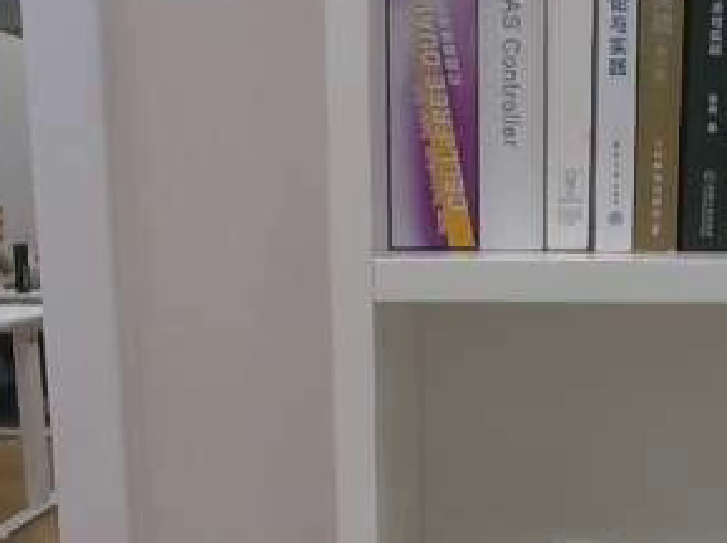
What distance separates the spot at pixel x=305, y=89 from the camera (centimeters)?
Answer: About 67 centimeters
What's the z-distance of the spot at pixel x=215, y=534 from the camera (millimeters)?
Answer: About 706 millimeters
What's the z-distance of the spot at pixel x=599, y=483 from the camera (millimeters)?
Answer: About 654 millimeters
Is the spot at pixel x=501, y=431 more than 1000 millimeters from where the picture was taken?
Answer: No
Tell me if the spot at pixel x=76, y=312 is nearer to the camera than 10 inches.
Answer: No
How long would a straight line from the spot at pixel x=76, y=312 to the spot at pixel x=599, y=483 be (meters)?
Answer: About 0.38 meters
